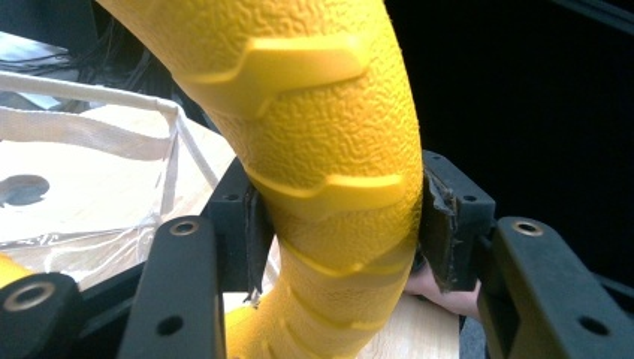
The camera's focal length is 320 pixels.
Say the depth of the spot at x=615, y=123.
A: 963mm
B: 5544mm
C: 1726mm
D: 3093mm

A

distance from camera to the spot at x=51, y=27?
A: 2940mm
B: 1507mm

B

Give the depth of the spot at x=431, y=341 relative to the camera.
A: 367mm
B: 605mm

A

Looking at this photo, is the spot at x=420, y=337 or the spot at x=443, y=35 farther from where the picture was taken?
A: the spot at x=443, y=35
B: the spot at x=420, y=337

A

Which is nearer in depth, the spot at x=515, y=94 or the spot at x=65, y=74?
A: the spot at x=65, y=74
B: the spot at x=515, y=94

B

